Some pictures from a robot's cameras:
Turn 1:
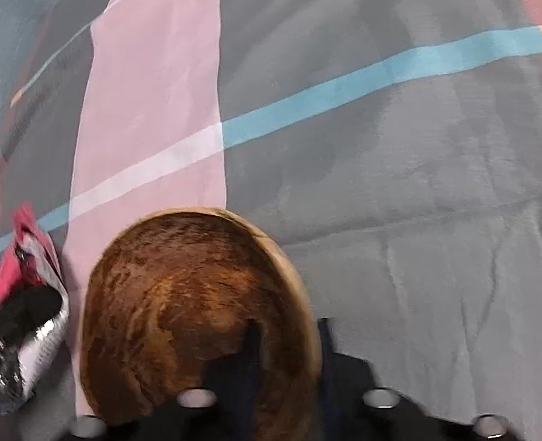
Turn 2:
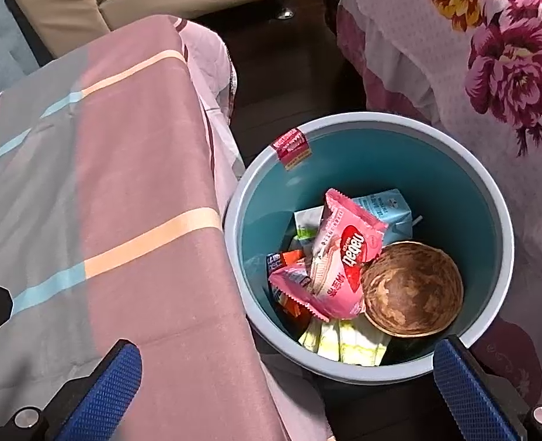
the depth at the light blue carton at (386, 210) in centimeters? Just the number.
36.2
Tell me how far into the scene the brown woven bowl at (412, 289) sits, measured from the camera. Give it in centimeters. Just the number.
34.5
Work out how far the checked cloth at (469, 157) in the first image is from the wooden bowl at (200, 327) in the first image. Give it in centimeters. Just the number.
12.5
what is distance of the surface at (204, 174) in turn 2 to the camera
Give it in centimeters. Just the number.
26.1
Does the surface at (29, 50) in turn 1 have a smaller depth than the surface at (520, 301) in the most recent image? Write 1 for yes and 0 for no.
0
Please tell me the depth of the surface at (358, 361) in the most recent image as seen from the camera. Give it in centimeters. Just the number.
29.2
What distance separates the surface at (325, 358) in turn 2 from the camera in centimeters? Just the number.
22.9
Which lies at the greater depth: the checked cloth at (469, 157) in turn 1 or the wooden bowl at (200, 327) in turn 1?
wooden bowl
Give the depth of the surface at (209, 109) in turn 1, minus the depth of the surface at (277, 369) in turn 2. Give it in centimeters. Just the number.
-9.9
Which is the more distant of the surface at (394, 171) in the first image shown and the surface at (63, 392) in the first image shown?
surface at (63, 392) in the first image shown
